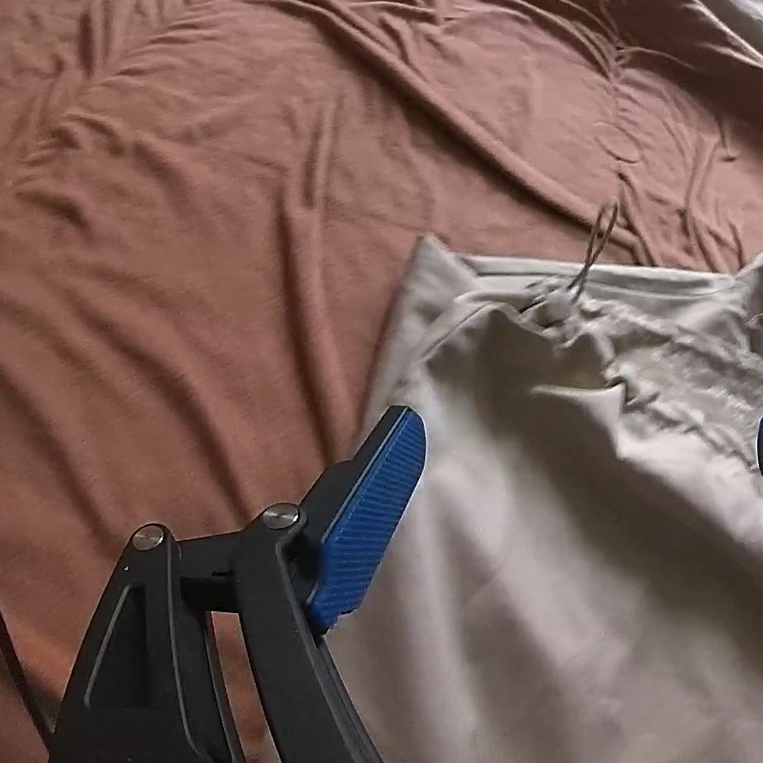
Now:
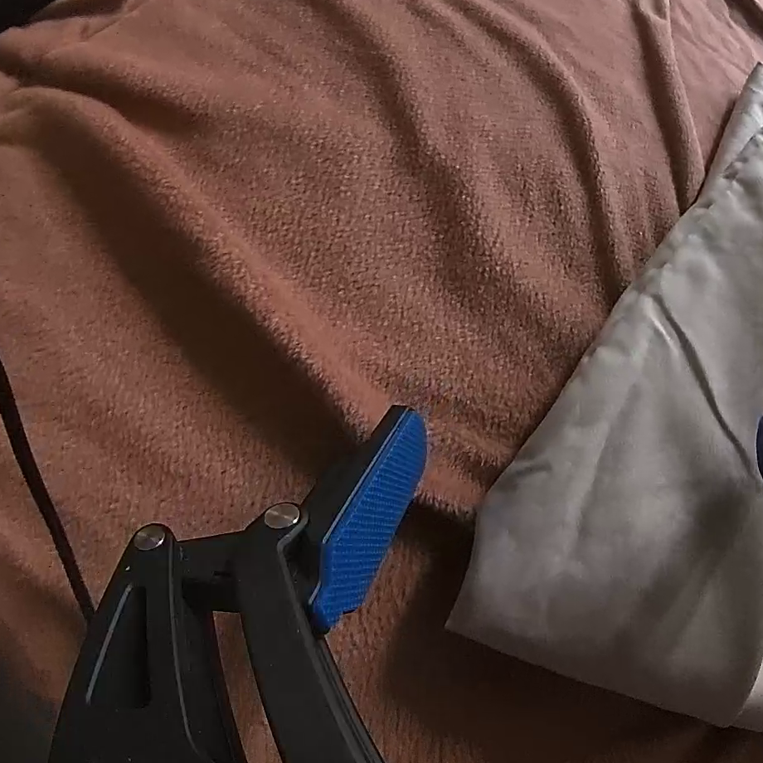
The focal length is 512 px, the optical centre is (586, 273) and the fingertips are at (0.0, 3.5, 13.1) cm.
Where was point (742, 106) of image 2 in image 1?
[397, 314]
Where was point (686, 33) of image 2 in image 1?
[344, 211]
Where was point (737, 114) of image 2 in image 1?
[391, 328]
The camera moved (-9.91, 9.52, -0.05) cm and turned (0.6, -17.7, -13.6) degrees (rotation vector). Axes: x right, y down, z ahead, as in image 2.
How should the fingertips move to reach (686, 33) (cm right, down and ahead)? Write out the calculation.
In image 1: (344, 211)
Lens distortion: too large to triangulate
Depth by eye: about 28.4 cm
Right of the camera: about 6.1 cm
Down from the camera: about -14.7 cm
Offset = (right, down, depth) - fingertips = (6.1, -14.7, 28.4) - (0.0, 3.5, 13.1) = (6.1, -18.2, 15.3) cm
Would the fingertips close on that exact spot? no
